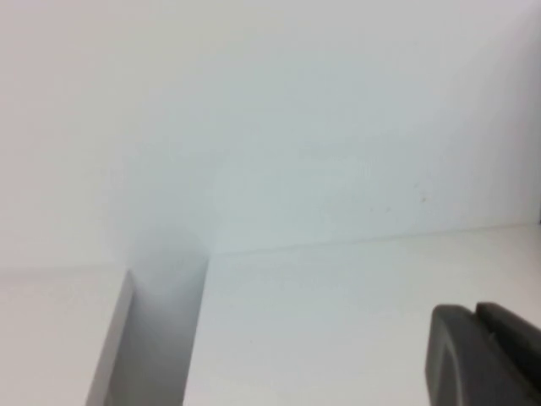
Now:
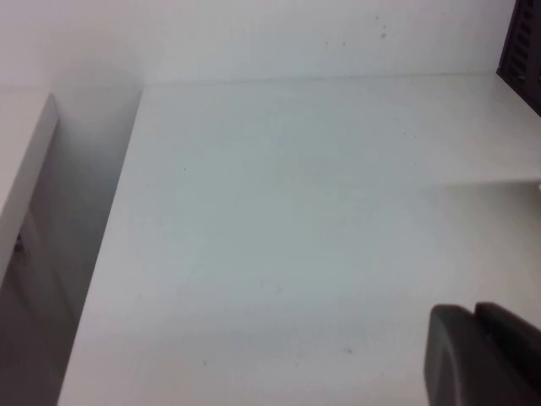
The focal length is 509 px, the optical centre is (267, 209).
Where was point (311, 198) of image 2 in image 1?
[372, 366]
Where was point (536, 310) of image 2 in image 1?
out of view
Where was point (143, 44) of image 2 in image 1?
[209, 223]
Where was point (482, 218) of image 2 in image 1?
out of view
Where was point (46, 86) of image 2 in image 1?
[125, 264]
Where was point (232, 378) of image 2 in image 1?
out of view
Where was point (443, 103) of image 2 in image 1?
[490, 258]
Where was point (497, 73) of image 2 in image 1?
[538, 223]
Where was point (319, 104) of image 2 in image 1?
[370, 265]
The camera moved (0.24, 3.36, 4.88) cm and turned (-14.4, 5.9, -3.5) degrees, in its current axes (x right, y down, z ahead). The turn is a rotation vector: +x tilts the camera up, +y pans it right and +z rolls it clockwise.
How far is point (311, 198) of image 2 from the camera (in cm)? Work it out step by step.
Match in image 1: (372, 366)
Lens distortion: small
Corrected for the turn = (372, 366) rotated by (14.4, -5.9, 3.5) degrees = (309, 236)
Disparity in y = 236 - 198 = 38 px
Pixels from centre = 236 - 209 = 27 px
Depth = (focal length * move down - pixels from centre * move ahead) / disparity = (509 * 3.36 - 27 * 4.88) / 38 = (1710.24 - 131.76) / 38 = 1578.48 / 38 = 41.5 cm
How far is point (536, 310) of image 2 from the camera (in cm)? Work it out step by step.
Match in image 1: out of view, so can't triangulate
Estimated depth ~ 33.0 cm
